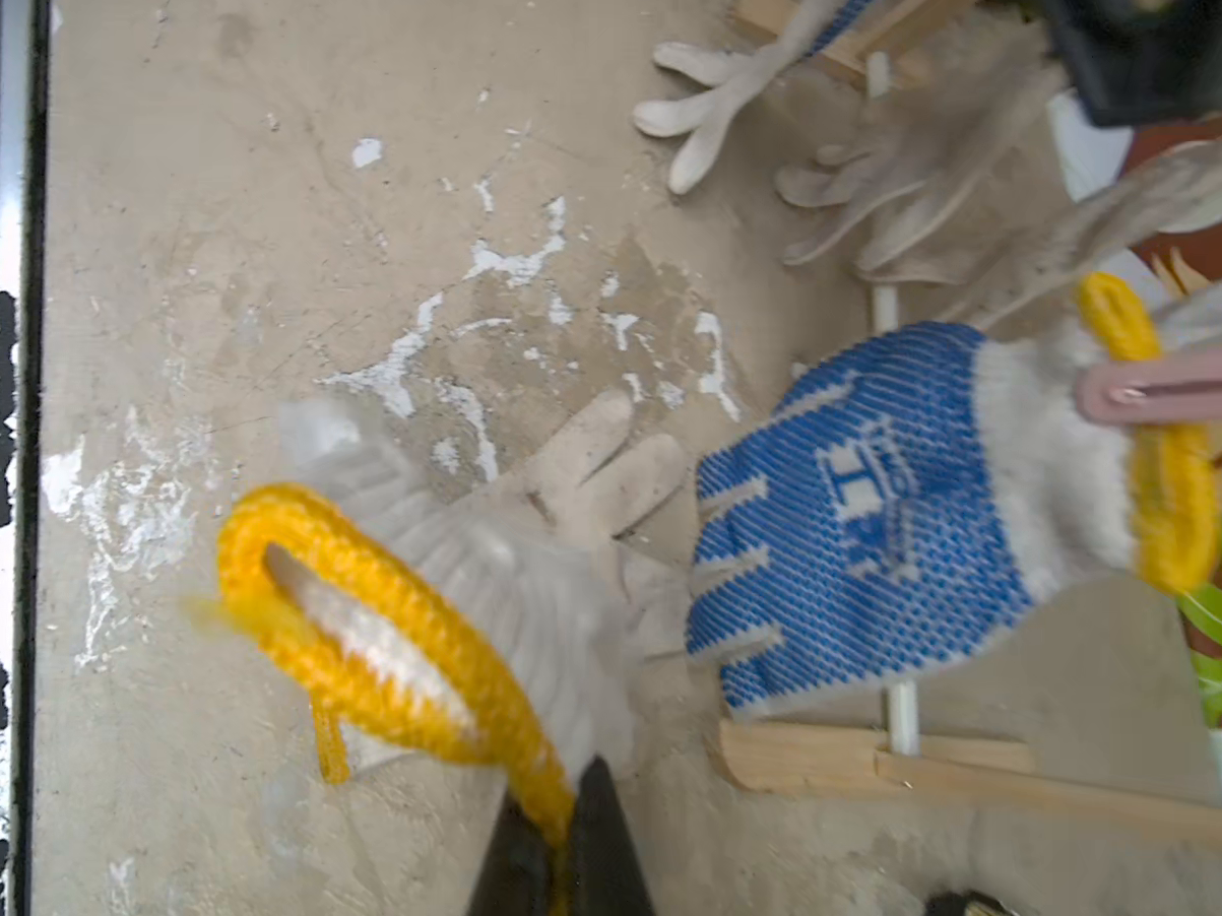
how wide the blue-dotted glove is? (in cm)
It's about 10.6 centimetres across.
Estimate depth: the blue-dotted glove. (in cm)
21.4 centimetres from the camera.
